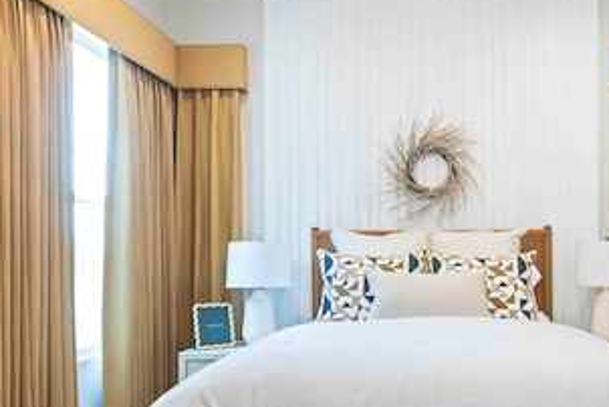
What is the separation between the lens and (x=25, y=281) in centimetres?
280

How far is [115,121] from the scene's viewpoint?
3631 mm

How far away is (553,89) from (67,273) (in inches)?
112

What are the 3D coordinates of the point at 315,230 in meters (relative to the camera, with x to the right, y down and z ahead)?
(0.09, 0.17, 3.93)

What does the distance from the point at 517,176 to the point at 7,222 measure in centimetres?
265

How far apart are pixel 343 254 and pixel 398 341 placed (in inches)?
62.3

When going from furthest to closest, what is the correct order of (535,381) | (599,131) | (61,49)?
(599,131)
(61,49)
(535,381)

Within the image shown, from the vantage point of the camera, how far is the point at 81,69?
355 centimetres

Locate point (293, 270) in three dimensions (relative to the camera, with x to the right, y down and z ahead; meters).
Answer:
(-0.05, 0.42, 3.98)

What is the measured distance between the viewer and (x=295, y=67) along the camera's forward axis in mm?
4103

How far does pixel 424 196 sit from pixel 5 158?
2.18m

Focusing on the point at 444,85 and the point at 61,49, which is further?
the point at 444,85

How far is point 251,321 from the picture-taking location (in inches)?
143

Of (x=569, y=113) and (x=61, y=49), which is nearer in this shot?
(x=61, y=49)

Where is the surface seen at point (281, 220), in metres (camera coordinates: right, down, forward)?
(-0.12, 0.11, 4.05)

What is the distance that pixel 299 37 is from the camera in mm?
4101

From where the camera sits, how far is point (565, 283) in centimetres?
366

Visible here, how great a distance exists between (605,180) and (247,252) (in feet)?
7.22

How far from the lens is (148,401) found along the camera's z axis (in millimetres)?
3741

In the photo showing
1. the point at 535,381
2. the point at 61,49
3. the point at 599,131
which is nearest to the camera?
the point at 535,381

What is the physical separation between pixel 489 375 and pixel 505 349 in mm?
160

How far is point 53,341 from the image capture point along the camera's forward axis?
117 inches
